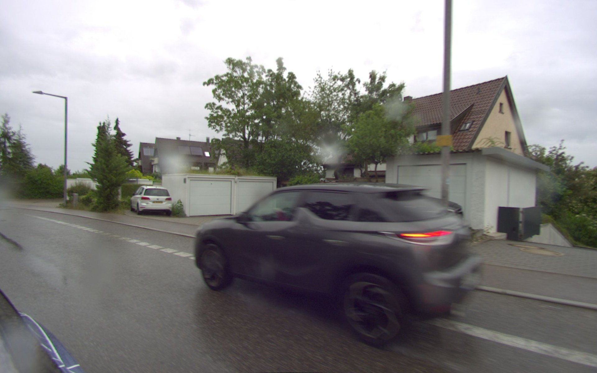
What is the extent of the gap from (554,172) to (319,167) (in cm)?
1672

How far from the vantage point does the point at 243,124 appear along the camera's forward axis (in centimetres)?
2283

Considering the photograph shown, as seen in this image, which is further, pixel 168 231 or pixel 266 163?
pixel 266 163

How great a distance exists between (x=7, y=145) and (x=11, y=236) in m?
40.3

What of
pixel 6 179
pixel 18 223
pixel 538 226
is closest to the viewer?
pixel 538 226

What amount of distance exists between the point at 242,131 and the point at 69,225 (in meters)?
17.7

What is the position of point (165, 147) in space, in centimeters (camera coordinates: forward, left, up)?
(5429, 2239, 647)

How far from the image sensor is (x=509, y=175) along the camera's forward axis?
394 inches

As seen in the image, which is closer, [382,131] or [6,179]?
[382,131]

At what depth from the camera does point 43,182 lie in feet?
130

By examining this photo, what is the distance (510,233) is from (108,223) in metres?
14.9

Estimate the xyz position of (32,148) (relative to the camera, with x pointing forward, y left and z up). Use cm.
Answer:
(5004, 4213, 577)

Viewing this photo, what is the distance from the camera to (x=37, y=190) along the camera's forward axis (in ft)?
131

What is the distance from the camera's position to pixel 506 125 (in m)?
21.8

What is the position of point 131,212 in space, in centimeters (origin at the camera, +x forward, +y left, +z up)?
(1863, 972, -158)

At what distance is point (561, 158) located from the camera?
52.4 feet

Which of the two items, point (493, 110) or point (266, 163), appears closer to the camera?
point (493, 110)

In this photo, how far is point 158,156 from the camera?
172ft

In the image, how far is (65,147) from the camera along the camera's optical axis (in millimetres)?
22992

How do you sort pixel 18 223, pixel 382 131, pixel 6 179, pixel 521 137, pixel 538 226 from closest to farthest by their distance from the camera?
pixel 538 226, pixel 382 131, pixel 18 223, pixel 521 137, pixel 6 179

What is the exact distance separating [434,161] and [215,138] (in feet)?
60.8

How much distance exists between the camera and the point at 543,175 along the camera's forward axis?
13062 mm

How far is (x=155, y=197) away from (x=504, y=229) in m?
17.2
